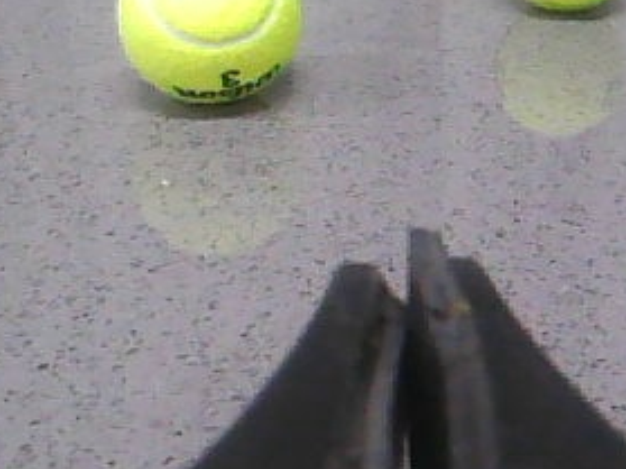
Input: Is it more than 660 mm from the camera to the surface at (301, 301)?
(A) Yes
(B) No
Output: (B) No
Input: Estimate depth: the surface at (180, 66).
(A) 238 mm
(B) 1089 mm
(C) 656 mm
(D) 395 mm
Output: (D) 395 mm
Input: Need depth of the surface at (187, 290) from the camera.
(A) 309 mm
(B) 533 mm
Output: (A) 309 mm
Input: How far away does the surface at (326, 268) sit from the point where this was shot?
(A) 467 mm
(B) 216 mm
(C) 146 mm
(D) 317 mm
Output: (D) 317 mm
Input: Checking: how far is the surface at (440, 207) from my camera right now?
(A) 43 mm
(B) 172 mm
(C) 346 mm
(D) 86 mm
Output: (C) 346 mm
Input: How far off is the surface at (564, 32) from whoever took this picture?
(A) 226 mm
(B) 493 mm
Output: (B) 493 mm
